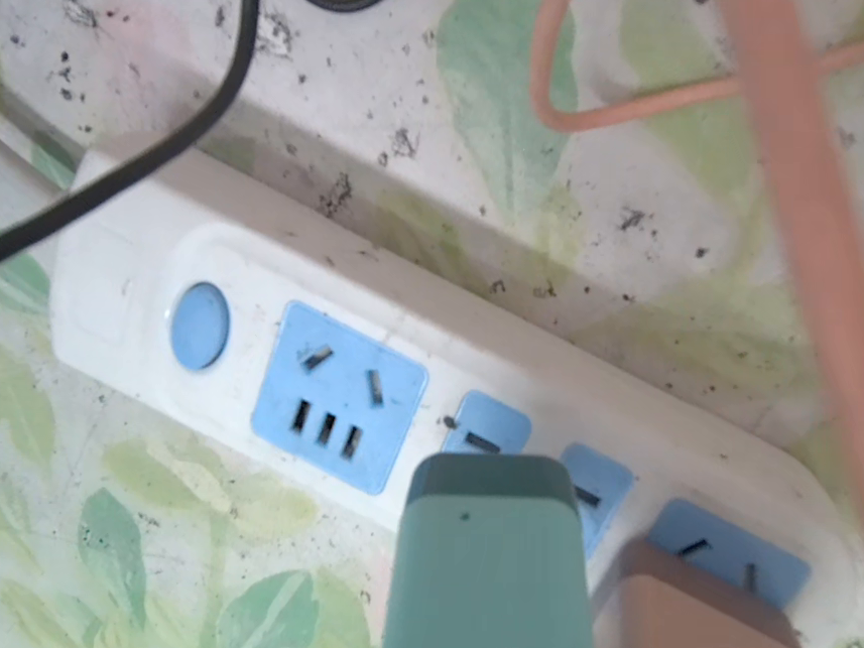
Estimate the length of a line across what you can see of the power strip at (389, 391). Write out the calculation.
True span ~ 18.3 cm
Edges: (71, 229), (831, 618)
Span in the image = sqrt((831 - 71)**2 + (618 - 229)**2) = 854 px
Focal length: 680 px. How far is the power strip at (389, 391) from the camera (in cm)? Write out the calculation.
Depth = focal length * true span / span in the image = 680 * 18.3 / 854 = 14.6 cm
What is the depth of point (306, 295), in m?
0.144
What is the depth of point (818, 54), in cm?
13.7
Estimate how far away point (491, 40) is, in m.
0.148
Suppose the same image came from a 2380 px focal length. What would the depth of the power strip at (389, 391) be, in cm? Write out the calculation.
Depth = focal length * true span / span in the image = 2380 * 18.3 / 854 = 51.0 cm
